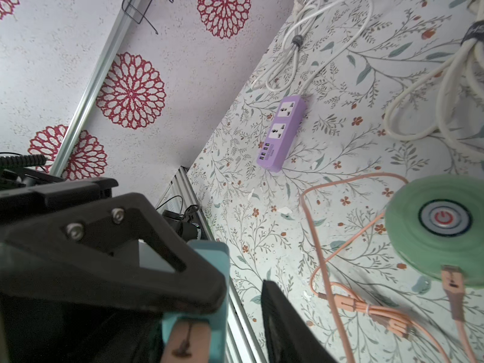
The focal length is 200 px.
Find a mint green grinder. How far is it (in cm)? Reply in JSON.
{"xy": [442, 232], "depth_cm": 16.5}
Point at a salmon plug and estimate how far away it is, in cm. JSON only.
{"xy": [451, 278], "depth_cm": 15.4}
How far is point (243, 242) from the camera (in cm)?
45.9
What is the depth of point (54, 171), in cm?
64.7
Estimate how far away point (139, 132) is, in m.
0.699
